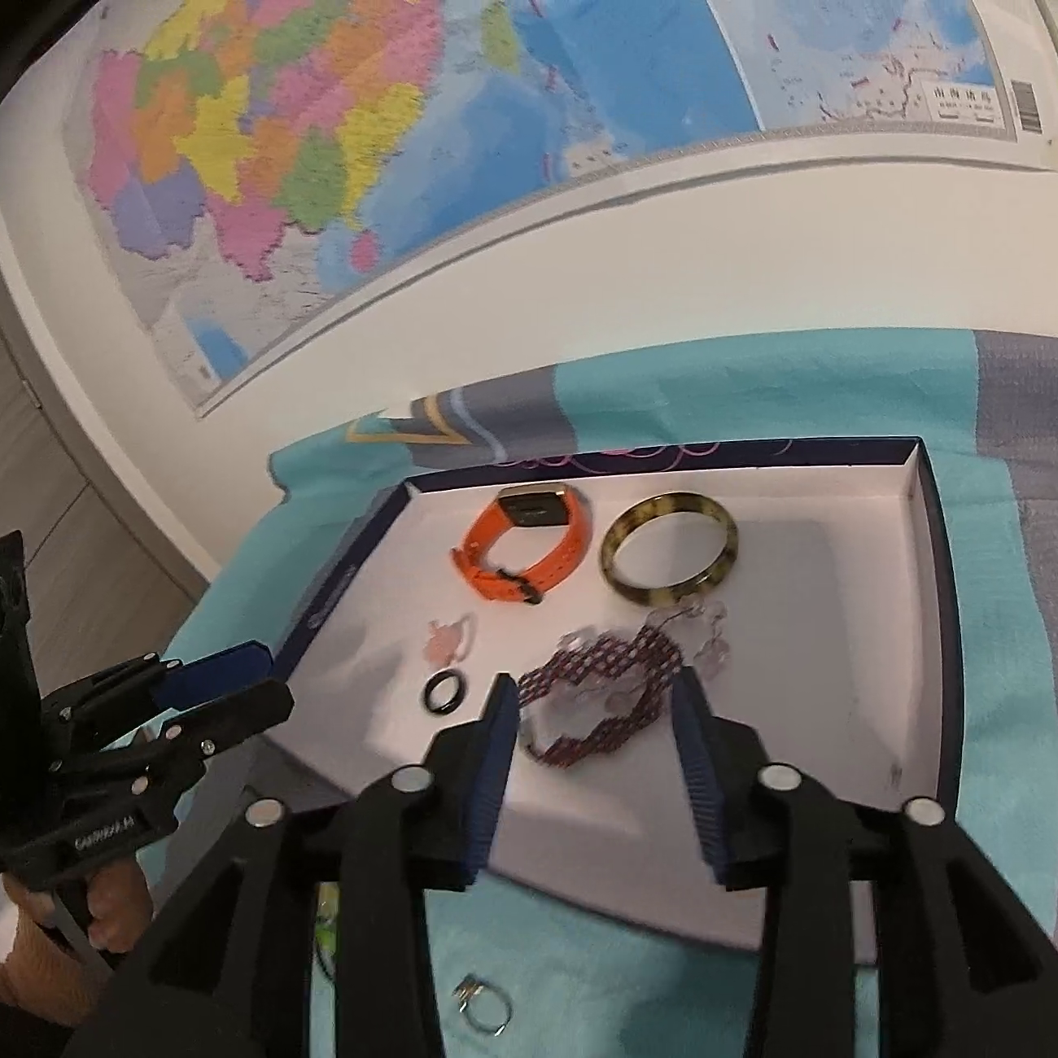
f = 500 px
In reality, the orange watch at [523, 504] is 66 mm wide.
